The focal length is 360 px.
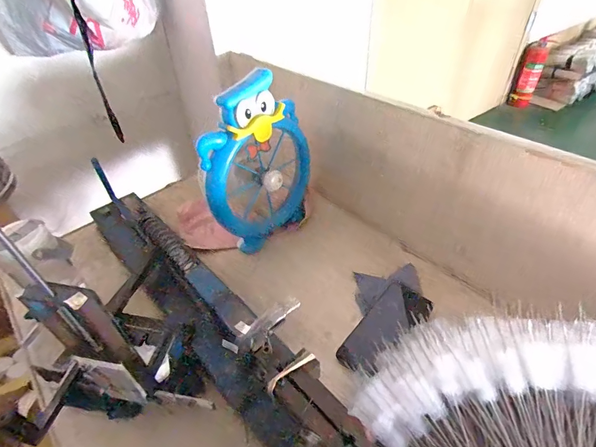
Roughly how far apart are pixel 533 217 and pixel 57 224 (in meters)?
1.187

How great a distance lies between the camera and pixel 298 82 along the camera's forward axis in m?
0.697

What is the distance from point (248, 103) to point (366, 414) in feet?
1.530

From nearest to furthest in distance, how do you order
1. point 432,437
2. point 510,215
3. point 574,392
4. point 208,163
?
point 574,392 → point 432,437 → point 510,215 → point 208,163

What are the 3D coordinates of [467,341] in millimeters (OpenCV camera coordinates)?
(180, 125, 384)

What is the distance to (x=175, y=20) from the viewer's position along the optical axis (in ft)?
3.276

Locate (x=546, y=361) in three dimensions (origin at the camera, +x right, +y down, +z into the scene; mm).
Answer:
(245, 136, 356)

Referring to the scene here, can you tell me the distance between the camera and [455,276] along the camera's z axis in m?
0.635

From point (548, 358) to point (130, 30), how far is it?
93.6 cm

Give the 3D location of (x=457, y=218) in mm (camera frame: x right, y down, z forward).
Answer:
(267, -8, 600)

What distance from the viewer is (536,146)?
44.7cm

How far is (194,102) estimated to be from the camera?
1.263m

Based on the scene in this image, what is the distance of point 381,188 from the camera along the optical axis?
0.699 metres

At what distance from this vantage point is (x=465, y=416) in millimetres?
375

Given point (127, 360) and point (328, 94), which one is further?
point (328, 94)

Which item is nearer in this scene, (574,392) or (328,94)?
(574,392)

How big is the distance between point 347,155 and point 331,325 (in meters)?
0.330

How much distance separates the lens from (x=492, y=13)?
211.8cm

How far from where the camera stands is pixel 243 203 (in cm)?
68.3

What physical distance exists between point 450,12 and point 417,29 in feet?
0.618

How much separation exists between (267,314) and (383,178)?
0.391m

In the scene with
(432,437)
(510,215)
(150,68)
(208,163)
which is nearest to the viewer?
(432,437)
